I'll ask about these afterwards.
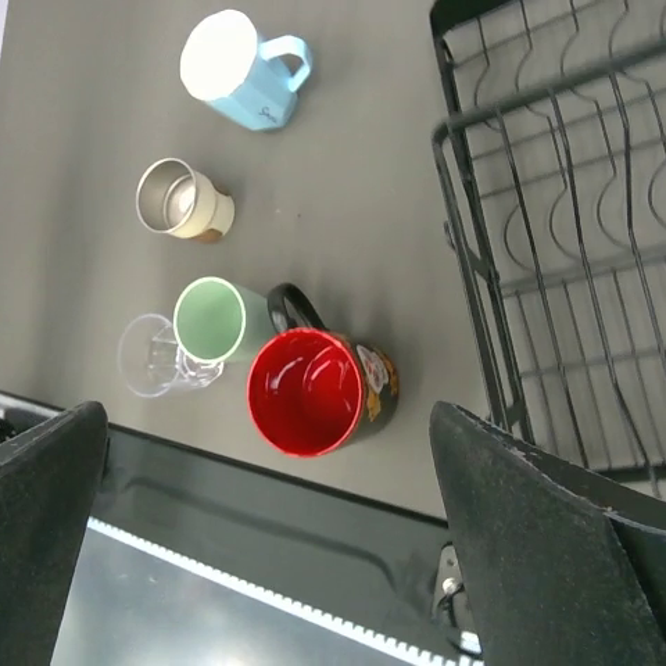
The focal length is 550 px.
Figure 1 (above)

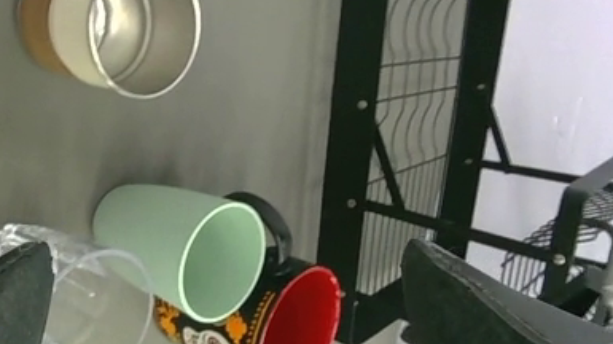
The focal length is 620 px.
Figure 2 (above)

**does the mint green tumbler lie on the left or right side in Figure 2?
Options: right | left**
left

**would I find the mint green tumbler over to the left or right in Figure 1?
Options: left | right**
left

